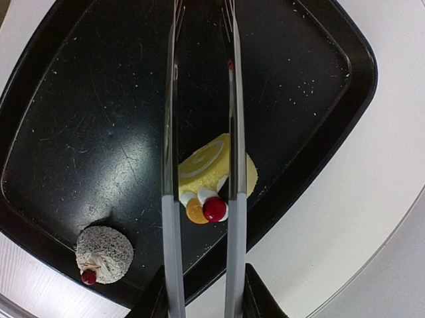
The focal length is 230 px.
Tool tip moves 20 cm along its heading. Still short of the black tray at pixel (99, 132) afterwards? No
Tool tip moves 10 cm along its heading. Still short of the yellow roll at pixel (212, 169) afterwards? No
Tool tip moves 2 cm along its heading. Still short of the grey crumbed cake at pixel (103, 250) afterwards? Yes
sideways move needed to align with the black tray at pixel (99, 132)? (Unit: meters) left 0.082
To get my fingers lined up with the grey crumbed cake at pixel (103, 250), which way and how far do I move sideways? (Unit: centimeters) left 8.5
